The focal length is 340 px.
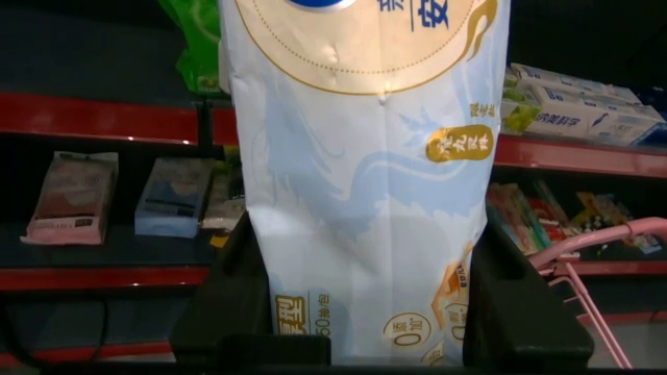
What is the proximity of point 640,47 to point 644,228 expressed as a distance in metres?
0.511

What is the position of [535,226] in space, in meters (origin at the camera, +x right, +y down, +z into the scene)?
(0.536, 0.101, 0.893)

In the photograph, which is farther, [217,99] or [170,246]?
[170,246]

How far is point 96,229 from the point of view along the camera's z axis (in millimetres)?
648

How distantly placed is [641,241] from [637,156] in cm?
57.0

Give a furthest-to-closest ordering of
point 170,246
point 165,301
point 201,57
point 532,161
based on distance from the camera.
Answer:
point 165,301
point 170,246
point 532,161
point 201,57

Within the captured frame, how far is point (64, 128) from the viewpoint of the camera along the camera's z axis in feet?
1.160

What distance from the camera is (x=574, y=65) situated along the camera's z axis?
757 millimetres

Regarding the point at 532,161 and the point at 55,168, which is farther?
the point at 55,168

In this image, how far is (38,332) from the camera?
0.883 meters

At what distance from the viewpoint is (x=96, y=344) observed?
904 millimetres

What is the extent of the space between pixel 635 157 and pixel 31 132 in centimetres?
79.1

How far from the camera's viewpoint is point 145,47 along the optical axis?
0.415m

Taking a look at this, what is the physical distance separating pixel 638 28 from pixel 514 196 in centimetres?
44.1

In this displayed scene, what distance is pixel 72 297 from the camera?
92.2cm

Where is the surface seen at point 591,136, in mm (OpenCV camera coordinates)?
(378, -73, 494)

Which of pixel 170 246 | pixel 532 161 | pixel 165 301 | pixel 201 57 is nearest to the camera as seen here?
pixel 201 57

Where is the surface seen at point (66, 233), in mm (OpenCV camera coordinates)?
(-483, 85, 638)

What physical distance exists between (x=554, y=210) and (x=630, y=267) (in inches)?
8.51

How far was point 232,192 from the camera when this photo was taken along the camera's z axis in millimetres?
724

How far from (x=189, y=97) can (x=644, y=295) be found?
1517 mm

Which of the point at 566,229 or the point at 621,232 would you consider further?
the point at 566,229

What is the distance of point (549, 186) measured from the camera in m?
1.005
